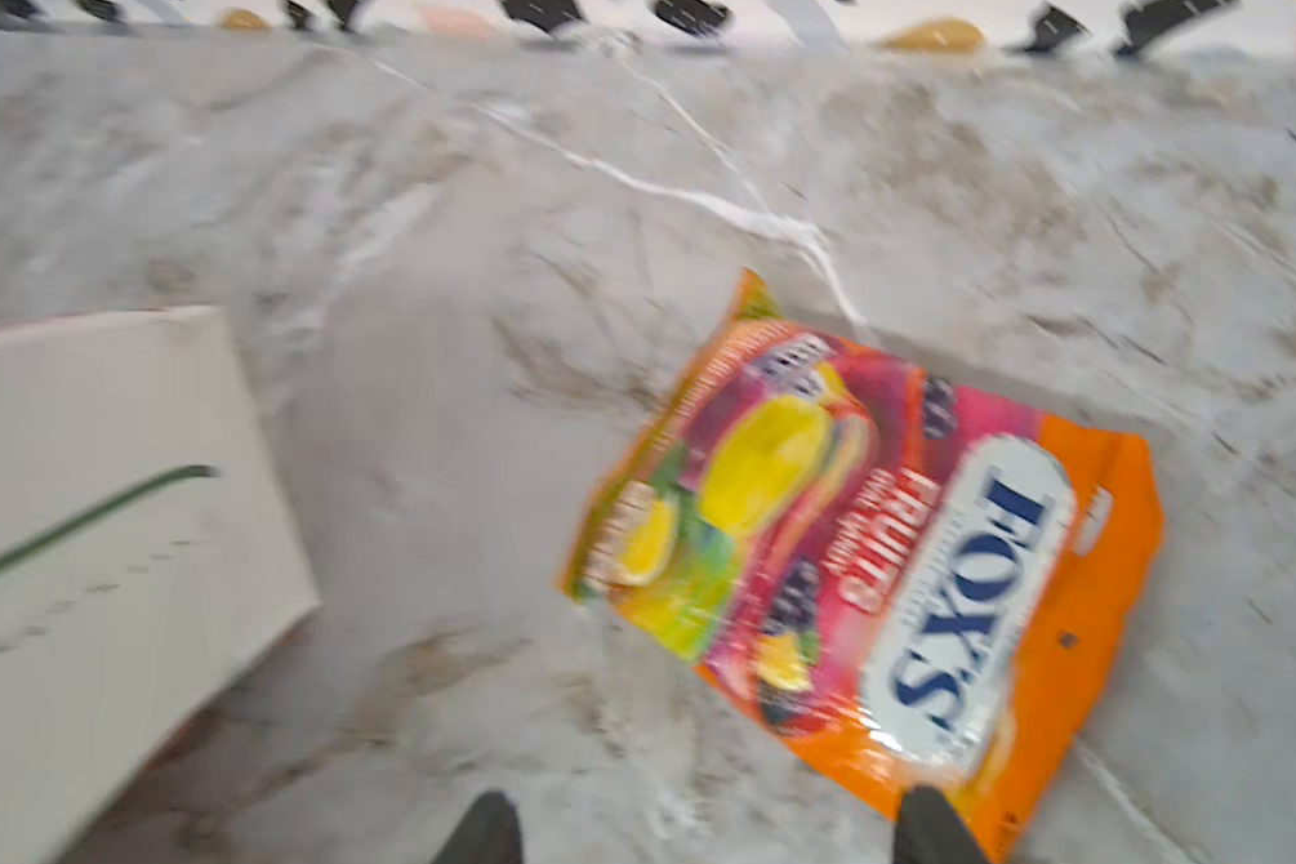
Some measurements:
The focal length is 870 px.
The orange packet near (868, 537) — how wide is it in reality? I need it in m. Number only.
0.159

